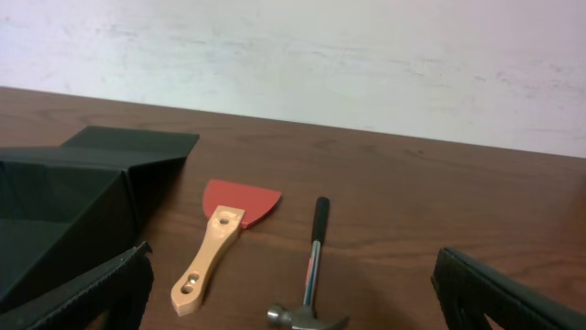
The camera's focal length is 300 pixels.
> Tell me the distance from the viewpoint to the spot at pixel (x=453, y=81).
Estimated at 0.540 m.
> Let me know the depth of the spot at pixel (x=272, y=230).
0.346 m or so.
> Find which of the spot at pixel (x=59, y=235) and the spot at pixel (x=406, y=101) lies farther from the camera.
The spot at pixel (x=406, y=101), I'd say.
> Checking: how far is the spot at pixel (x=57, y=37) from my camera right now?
It's roughly 0.583 m from the lens.
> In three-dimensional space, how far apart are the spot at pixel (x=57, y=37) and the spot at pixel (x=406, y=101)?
I get 0.698 m.
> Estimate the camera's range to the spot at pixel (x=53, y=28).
0.575 m or so.
